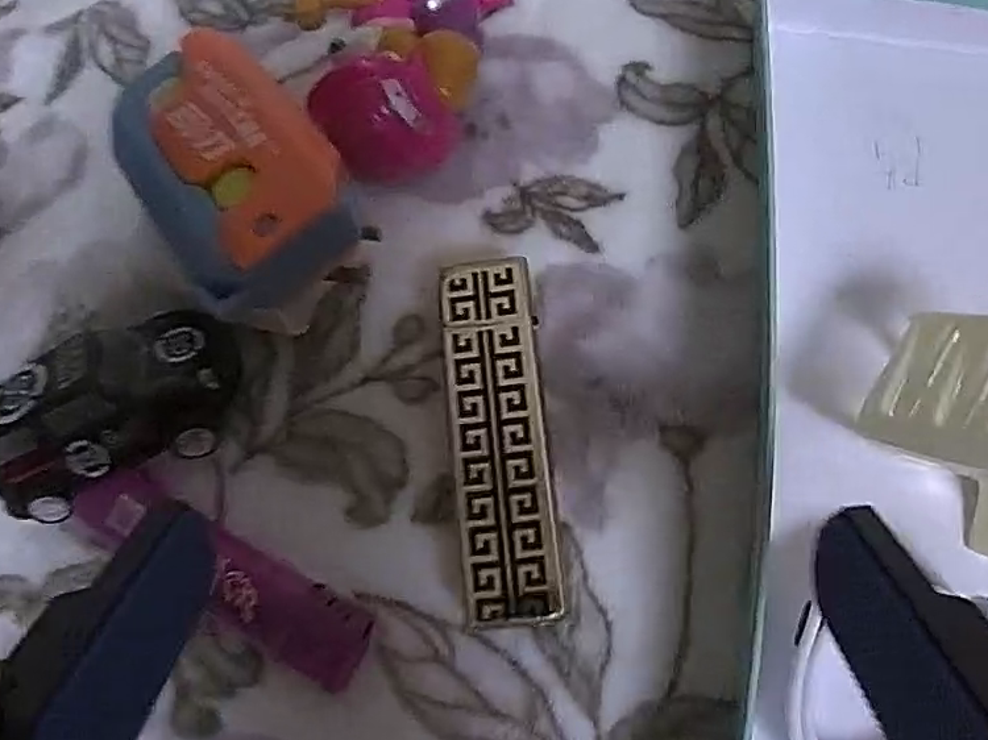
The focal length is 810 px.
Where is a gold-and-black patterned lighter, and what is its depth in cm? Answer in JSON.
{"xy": [488, 299], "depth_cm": 17.8}
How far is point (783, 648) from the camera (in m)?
0.149
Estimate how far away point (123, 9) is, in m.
0.255
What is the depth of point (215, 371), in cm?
17.6
